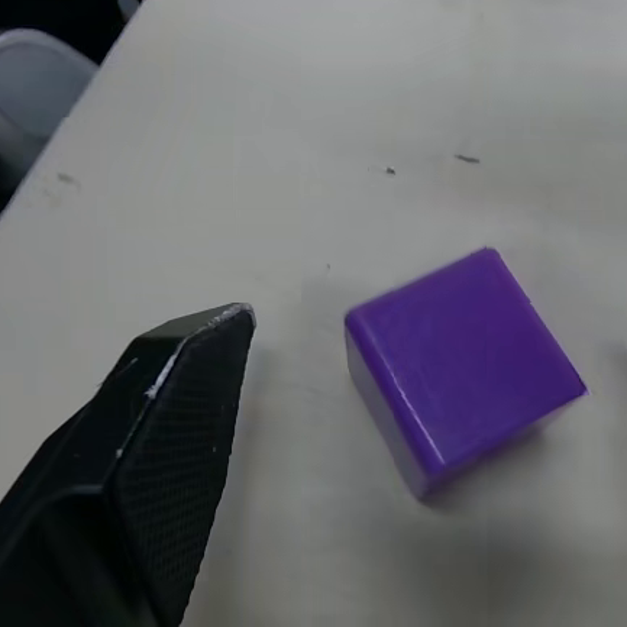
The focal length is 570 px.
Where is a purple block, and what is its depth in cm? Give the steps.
Position in the image: (462, 368)
Edges: (402, 287), (502, 445)
Size in the image = √((502 − 402)² + (445 − 287)²) = 187 px
True size ≈ 2.8 cm
Depth = focal length × true size ÷ size in the image = 570 × 2.8 ÷ 187 = 8.5 cm
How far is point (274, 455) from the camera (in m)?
0.101
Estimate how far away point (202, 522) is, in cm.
7.7
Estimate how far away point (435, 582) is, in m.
0.093
